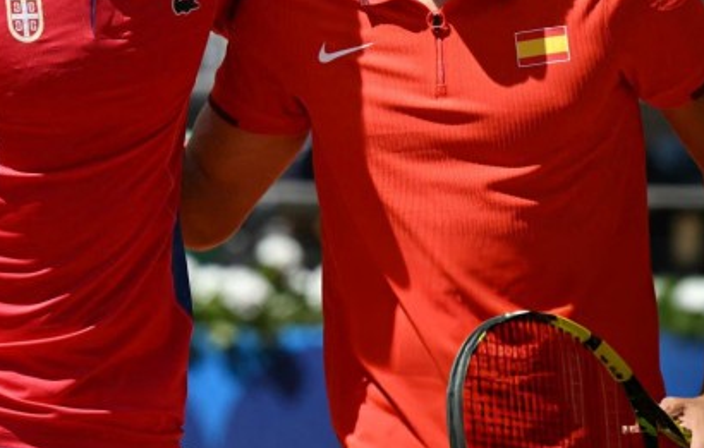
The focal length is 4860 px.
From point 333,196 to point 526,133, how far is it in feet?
1.37

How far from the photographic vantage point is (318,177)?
7534mm

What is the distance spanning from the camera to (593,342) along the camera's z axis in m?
6.52

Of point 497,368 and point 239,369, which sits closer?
point 497,368

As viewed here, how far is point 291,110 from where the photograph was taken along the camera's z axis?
7.66m

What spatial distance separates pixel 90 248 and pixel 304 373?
25.7 ft

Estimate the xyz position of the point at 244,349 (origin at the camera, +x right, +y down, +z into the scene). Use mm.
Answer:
(-331, 387, 15017)

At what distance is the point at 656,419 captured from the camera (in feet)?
21.4

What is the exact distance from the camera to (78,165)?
719 cm

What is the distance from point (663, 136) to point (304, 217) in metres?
1.24

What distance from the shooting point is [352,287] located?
730 cm

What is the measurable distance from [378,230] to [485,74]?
29 centimetres

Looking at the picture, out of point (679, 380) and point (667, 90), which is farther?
point (679, 380)

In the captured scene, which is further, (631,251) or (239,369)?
(239,369)

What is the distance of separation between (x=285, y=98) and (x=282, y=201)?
24.9 feet

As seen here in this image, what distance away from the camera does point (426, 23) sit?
7.23m

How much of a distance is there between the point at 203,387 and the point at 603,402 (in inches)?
331

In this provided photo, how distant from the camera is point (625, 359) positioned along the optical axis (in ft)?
23.6

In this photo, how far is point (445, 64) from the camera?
717cm

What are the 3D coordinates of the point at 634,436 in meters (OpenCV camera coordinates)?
(0.40, 0.30, 6.88)

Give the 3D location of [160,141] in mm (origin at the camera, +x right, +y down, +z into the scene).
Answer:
(-290, -125, 7365)
